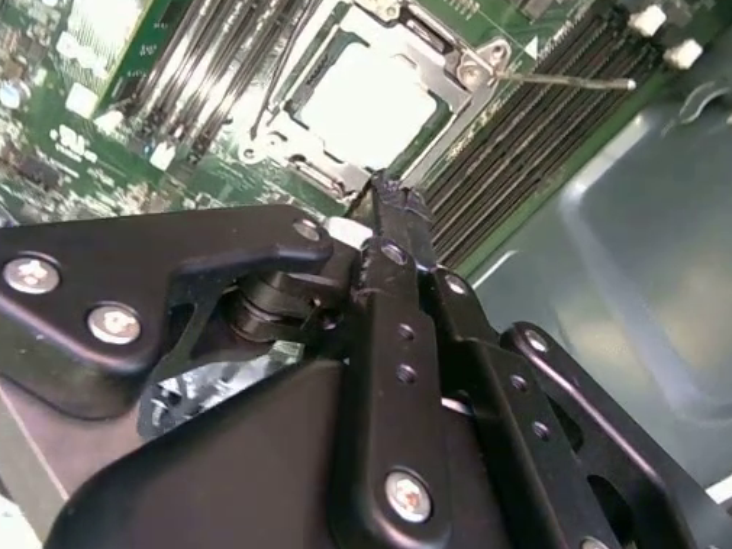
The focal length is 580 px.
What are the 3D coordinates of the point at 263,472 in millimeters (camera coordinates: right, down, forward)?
(-12, 22, 66)

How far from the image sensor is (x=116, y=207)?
0.845 feet

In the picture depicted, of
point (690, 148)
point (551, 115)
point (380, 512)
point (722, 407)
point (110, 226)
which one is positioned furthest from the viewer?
point (551, 115)

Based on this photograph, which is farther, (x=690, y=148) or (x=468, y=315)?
(x=690, y=148)

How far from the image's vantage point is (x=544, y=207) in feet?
0.85

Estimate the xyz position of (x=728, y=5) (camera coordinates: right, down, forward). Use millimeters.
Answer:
(134, -100, 211)

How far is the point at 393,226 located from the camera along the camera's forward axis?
14.2 cm

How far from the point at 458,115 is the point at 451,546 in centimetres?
19.0

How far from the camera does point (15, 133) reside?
0.23 m

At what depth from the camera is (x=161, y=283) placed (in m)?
0.08

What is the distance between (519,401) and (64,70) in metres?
0.22

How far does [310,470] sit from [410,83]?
180mm

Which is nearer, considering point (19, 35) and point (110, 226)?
point (110, 226)

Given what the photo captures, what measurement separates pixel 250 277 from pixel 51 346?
0.146 feet

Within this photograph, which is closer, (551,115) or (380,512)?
(380,512)

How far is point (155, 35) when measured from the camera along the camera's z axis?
0.645 ft

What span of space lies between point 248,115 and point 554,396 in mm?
172

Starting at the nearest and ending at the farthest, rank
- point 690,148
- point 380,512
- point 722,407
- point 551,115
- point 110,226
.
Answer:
point 380,512 < point 110,226 < point 722,407 < point 690,148 < point 551,115

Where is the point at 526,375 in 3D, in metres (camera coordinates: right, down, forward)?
(0.027, 0.017, 0.099)

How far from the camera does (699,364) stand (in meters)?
0.16

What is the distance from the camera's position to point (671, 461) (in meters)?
0.10

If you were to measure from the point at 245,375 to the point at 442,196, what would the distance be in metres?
0.17

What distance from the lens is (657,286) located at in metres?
0.19
